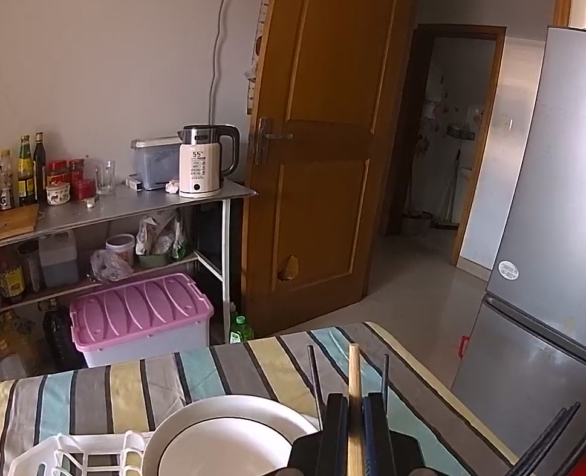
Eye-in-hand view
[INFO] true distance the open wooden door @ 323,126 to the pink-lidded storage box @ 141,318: 1.04 m.
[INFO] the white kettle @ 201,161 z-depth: 1.19 m.
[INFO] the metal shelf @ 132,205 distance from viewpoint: 1.16 m.
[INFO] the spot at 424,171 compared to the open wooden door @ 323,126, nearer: The open wooden door @ 323,126.
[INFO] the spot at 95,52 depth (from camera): 1.20 m.
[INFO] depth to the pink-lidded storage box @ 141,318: 1.25 m.
